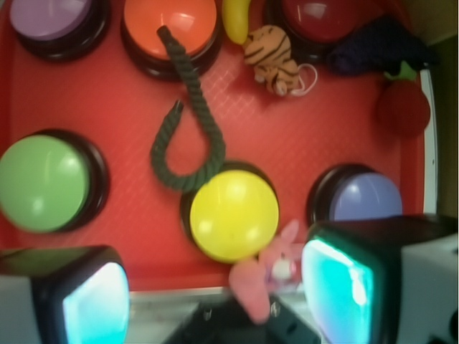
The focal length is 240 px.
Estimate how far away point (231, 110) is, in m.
0.209
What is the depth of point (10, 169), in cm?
16.1
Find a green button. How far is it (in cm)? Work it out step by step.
Pixel: (44, 172)
Edges: (44, 135), (44, 232)
Span in pixels = 232 − 135 = 97 px
True span ≈ 7.1 cm
Depth = focal length × true span ÷ span in pixels = 240 × 7.1 ÷ 97 = 17.6 cm
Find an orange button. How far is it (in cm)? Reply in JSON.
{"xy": [190, 21], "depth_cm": 17.4}
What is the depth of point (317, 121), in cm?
22.0
